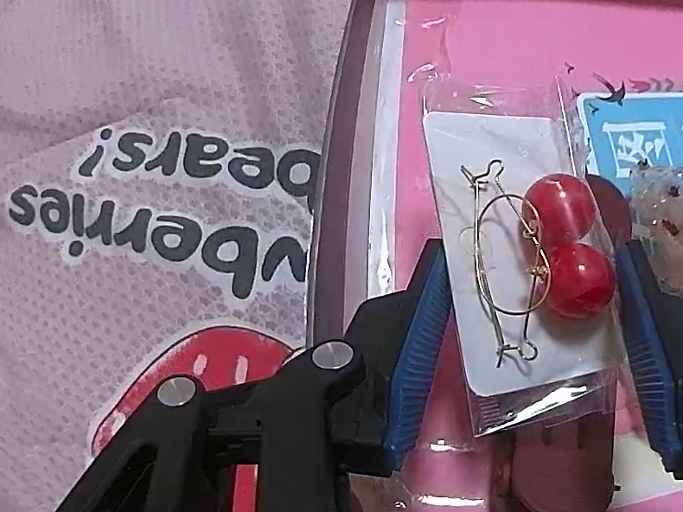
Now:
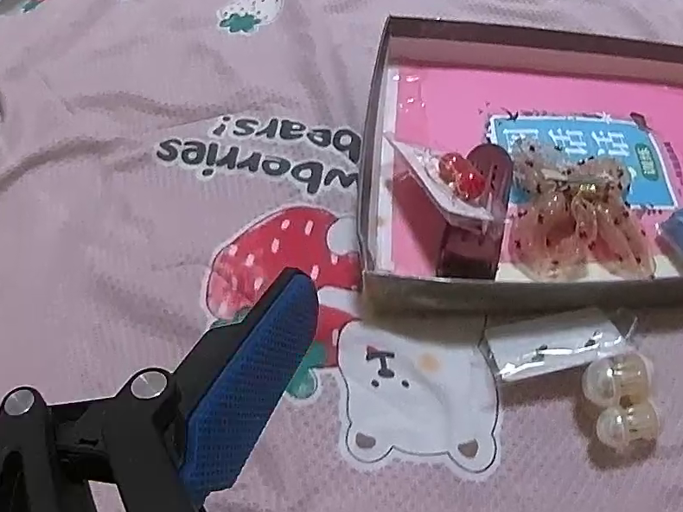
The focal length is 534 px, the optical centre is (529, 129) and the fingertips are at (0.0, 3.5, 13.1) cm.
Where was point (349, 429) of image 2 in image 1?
out of view
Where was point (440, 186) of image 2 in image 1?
[496, 294]
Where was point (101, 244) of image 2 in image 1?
out of view
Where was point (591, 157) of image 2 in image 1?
out of view
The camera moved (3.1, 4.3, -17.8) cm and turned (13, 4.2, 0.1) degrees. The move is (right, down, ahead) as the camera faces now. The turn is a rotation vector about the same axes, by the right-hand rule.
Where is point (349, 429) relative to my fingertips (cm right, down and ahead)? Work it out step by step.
Match in image 1: out of view, so can't triangulate
Estimated depth ≈ 20.1 cm
Right of the camera ≈ -8.0 cm
Down from the camera ≈ 13.4 cm
From the fingertips = (right, down, depth) - fingertips = (-8.0, 13.4, 20.1) - (0.0, 3.5, 13.1) = (-8.0, 9.9, 7.0) cm
Is that point where the fingertips would close? no
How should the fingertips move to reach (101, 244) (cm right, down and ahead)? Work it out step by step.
Match in image 1: out of view, so can't triangulate
Estimated depth ≈ 22.5 cm
Right of the camera ≈ -24.3 cm
Down from the camera ≈ 6.5 cm
From the fingertips = (right, down, depth) - fingertips = (-24.3, 6.5, 22.5) - (0.0, 3.5, 13.1) = (-24.3, 3.0, 9.4) cm
Is that point where the fingertips would close? no
